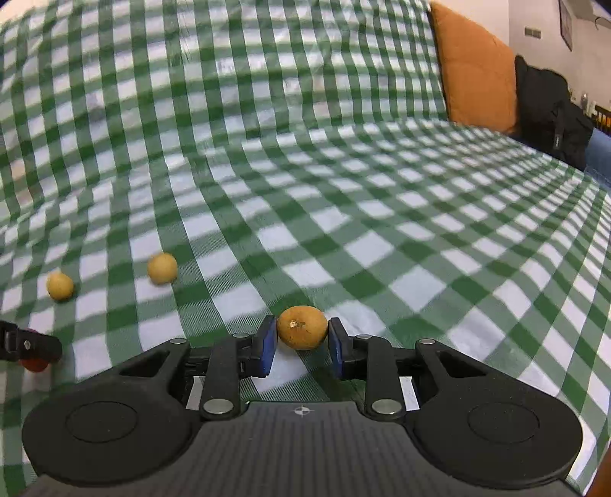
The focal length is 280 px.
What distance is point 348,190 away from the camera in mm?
322

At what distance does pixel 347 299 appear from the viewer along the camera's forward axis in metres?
0.192

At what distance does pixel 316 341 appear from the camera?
5.23 inches

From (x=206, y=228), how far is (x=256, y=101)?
31.7 centimetres

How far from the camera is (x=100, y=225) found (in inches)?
10.73

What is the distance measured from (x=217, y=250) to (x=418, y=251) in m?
0.172

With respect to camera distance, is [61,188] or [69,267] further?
[61,188]

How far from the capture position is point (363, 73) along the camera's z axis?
0.524 m

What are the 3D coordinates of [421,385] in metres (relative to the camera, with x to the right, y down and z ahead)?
(0.036, 0.039, 0.075)

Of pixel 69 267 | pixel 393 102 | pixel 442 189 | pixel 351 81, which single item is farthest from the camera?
pixel 393 102

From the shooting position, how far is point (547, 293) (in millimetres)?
178

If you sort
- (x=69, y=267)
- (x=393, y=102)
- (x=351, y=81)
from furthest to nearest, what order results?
(x=393, y=102) → (x=351, y=81) → (x=69, y=267)

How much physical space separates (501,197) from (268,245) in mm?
335

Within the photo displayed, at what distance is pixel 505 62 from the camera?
599mm

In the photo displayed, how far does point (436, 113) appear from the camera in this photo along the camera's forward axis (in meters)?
0.649

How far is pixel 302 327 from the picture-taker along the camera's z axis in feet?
0.429

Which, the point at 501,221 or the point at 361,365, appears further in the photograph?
the point at 501,221

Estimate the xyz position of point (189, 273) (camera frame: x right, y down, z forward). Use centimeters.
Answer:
(-9.2, 1.4, 22.0)

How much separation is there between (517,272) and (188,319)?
26.8 centimetres

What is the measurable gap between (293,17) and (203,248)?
502 millimetres

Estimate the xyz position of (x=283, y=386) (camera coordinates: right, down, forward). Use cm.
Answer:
(-1.1, 7.0, 14.2)

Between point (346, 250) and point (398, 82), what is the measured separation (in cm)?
56.9

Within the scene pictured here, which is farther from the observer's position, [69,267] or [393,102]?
[393,102]
